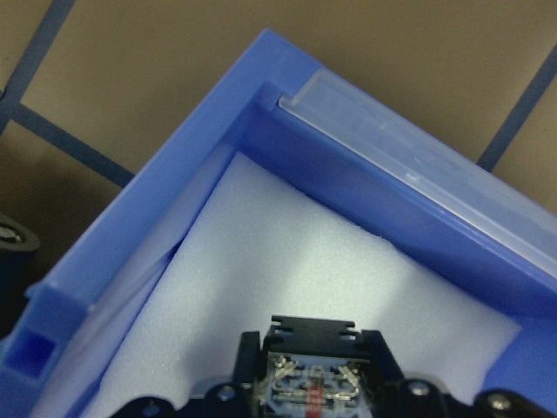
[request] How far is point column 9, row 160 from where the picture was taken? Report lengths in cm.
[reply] 21.4 cm or so.
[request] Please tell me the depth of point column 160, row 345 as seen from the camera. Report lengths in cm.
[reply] Somewhere near 20.3 cm.
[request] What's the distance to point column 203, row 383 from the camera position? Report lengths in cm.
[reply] Point column 203, row 383 sits about 20.4 cm away.
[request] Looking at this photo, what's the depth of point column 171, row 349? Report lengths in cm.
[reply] Somewhere near 20.4 cm.
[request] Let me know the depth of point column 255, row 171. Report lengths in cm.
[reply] It's about 19.9 cm away.
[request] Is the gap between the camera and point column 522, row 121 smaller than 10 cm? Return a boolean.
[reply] false
